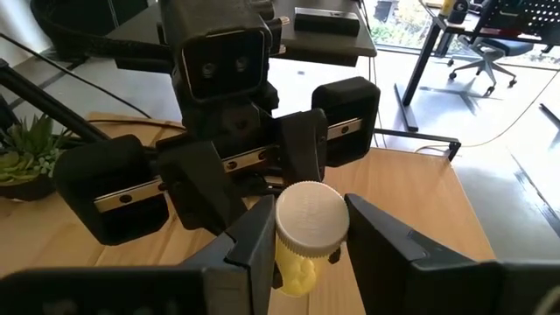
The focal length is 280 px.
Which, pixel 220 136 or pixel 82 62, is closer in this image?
pixel 220 136

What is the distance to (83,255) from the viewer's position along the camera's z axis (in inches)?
16.06

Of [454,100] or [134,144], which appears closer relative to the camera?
[134,144]

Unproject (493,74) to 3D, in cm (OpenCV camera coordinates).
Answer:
(206.8, -82.8, 280.1)

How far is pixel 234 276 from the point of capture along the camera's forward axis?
0.048 metres

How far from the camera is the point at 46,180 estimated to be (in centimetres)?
45.2

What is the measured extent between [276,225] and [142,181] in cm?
9.4

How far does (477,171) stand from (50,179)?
88.02 inches

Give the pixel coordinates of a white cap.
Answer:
(289, 222)

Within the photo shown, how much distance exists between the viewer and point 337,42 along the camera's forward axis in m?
0.731

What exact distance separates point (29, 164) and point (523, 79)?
4.027 meters

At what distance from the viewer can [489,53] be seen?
2824mm

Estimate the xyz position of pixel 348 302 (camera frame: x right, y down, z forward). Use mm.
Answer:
(55, 127, 248)

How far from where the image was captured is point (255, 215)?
0.085m

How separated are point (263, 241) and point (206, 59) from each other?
9.8cm

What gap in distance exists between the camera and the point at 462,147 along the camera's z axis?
210.4 centimetres

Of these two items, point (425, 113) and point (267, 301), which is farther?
point (425, 113)

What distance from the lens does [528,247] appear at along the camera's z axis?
4.910 feet
